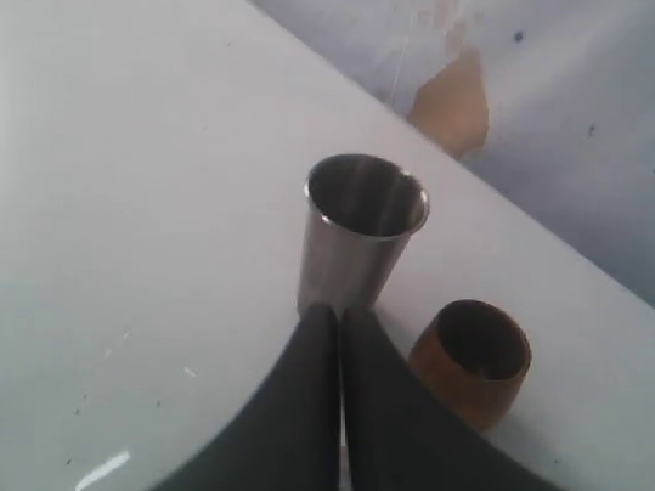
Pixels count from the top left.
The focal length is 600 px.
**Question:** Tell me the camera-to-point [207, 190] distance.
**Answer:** 559 mm.

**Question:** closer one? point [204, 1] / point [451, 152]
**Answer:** Point [451, 152].

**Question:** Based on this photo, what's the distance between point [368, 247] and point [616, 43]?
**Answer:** 331 mm.

